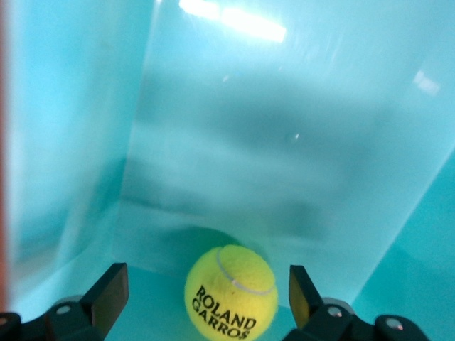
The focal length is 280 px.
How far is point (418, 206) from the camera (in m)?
0.213
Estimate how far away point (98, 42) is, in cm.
12.7
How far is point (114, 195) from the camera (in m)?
0.210
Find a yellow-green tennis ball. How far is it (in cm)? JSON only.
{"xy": [231, 294], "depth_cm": 17.9}
